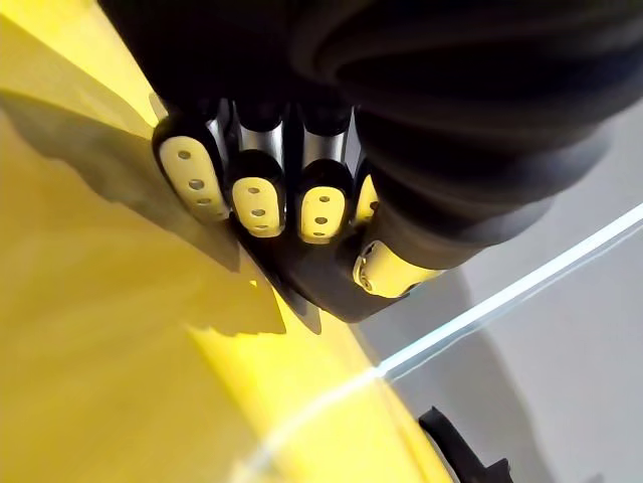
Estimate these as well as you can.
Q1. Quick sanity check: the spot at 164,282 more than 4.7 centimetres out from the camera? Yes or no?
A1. yes

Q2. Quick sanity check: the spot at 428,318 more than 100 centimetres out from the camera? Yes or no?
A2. no

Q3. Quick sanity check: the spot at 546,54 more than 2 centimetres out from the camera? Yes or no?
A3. yes

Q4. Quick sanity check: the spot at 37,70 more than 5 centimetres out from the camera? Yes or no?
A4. yes

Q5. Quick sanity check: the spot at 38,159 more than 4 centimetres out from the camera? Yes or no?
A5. yes

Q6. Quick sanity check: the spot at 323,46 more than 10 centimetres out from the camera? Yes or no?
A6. no

